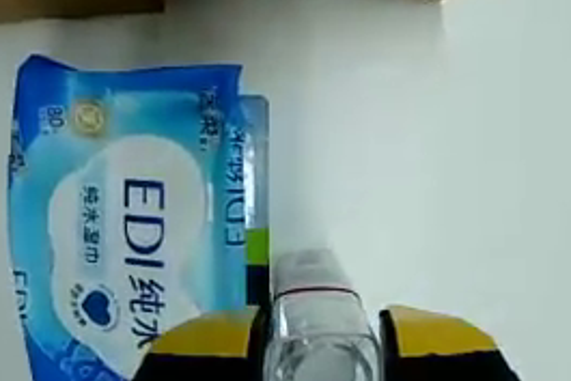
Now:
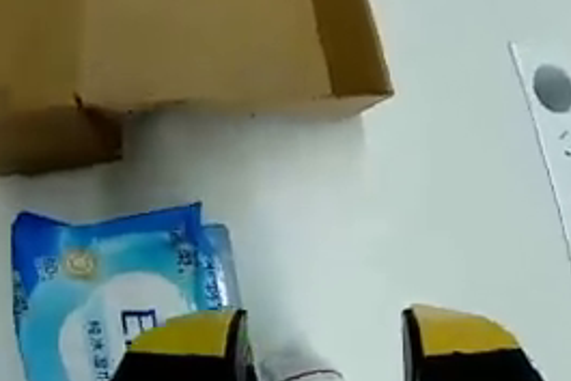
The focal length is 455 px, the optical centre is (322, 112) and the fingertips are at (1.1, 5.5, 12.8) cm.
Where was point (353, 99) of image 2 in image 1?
out of view
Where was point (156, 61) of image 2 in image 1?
out of view
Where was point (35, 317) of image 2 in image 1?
[29, 176]
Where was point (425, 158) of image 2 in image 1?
[505, 66]
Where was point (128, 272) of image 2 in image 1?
[141, 134]
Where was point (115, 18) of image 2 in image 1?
out of view
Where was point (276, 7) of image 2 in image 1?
out of view
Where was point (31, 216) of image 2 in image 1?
[42, 59]
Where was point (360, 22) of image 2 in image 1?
out of view
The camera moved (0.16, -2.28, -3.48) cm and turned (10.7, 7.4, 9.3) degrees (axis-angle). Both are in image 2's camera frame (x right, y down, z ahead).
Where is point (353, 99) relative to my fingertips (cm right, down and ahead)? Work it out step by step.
Match in image 1: out of view, so can't triangulate
Estimated depth ≈ 23.1 cm
Right of the camera = (x - centre x) * depth / focal length = (353 - 322) * 23.1 / 455 = 1.6 cm
Down from the camera = (y - centre y) * depth / focal length = (99 - 112) * 23.1 / 455 = -0.7 cm
From the fingertips = (right, down, depth) - fingertips = (1.6, -0.7, 23.1) - (1.1, 5.5, 12.8) = (0.5, -6.2, 10.3) cm
Is that point where the fingertips would close? no
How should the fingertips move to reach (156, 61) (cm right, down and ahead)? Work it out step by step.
Match in image 1: out of view, so can't triangulate
Estimated depth ≈ 20.2 cm
Right of the camera ≈ -7.8 cm
Down from the camera ≈ -2.4 cm
From the fingertips = (right, down, depth) - fingertips = (-7.8, -2.4, 20.2) - (1.1, 5.5, 12.8) = (-8.9, -7.9, 7.4) cm
Is that point where the fingertips would close? no
